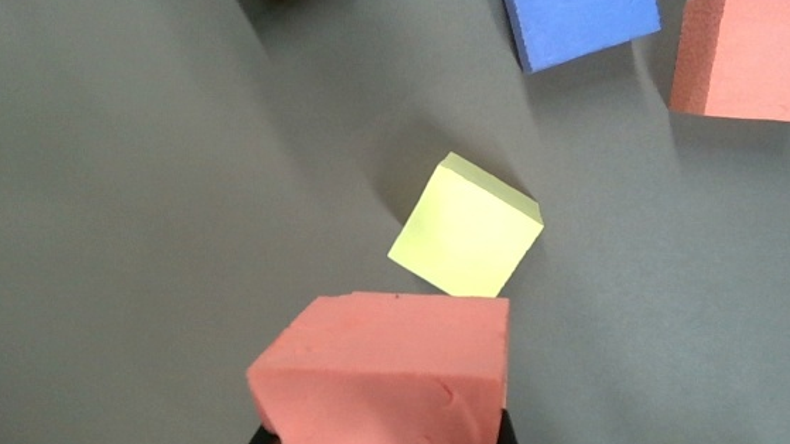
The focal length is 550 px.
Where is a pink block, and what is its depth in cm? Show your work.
Location: (380, 388)
Edges: (276, 433), (496, 439)
Apparent size = √((496 - 276)² + (439 - 433)²) = 220 px
Real size ≈ 5.3 cm
Distance = focal length × real size / apparent size = 550 × 5.3 / 220 = 13.2 cm
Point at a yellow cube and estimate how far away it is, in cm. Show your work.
Location: (468, 232)
Edges: (417, 203), (518, 263)
Apparent size = √((518 - 417)² + (263 - 203)²) = 117 px
Real size ≈ 6.2 cm
Distance = focal length × real size / apparent size = 550 × 6.2 / 117 = 29.1 cm
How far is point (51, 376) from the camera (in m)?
0.43
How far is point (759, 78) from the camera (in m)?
0.25
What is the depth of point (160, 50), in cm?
34.7
